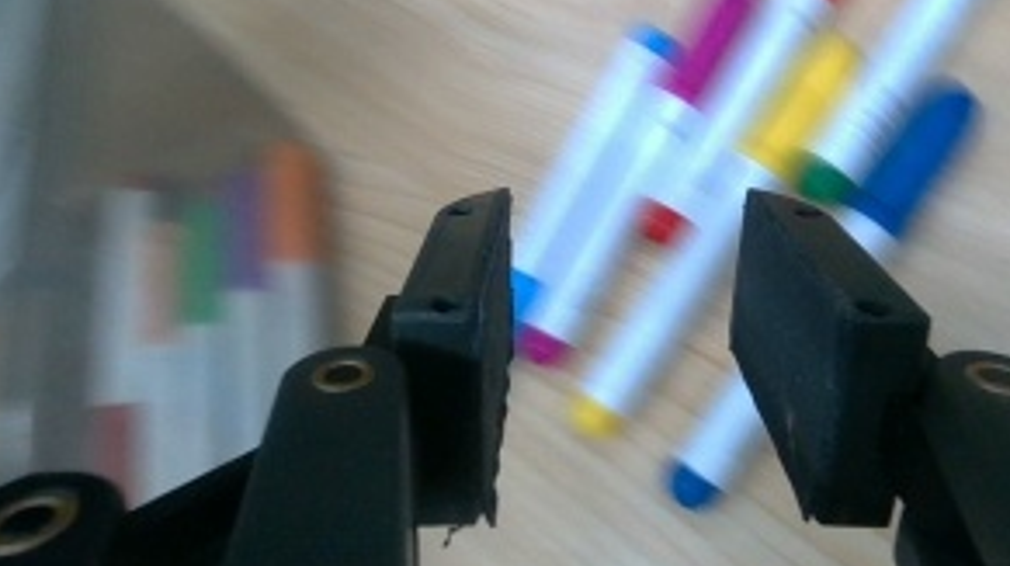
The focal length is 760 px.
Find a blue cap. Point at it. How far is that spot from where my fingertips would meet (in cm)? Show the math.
Where the fingertips would meet: pixel (610, 265), depth ~ 11.2 cm
Blue cap: pixel (907, 171), depth ~ 20.1 cm
Ahead = object depth - fingertip depth = 20.1 - 11.2 = 8.9 cm
Right of the fingertips ~ 8.6 cm
Down from the fingertips ~ -2.0 cm
Distance = sqrt(ahead**2 + right**2 + down**2) = sqrt(8.9**2 + 8.6**2 + (-2.0)**2) = 12.5 cm
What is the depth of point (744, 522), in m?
0.20
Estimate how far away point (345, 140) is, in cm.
27.9
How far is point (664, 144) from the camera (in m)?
0.23
